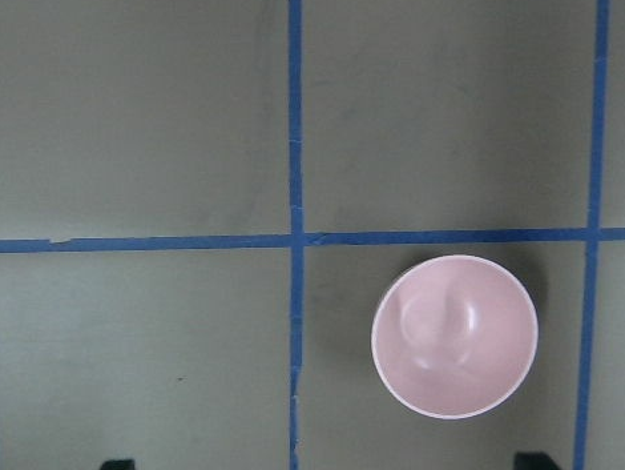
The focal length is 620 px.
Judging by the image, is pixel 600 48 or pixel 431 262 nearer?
pixel 431 262

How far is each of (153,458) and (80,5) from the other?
354mm

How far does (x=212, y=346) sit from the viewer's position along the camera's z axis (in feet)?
1.59

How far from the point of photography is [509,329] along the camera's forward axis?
0.48 m

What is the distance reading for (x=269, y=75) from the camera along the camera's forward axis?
1.534 ft

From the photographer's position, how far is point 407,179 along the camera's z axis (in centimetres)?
48.7

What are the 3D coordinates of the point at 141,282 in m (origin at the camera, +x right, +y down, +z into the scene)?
(-0.133, 0.037, 0.473)

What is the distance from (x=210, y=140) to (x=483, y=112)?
0.21m

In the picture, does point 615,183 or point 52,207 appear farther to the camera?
point 615,183

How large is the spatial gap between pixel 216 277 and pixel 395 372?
0.514 feet

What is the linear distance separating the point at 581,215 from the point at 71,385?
427mm

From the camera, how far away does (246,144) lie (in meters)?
0.47

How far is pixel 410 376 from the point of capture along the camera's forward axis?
0.48m

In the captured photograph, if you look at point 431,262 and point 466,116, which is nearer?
point 431,262

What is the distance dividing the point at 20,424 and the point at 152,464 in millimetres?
109

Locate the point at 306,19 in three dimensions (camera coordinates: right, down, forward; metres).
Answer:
(-0.005, -0.161, 0.467)

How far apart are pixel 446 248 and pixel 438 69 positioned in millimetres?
138

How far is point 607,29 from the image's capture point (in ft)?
1.61

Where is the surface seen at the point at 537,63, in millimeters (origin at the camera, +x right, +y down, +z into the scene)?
(173, -132, 488)

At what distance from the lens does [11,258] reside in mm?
460

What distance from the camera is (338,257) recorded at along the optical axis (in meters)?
0.49
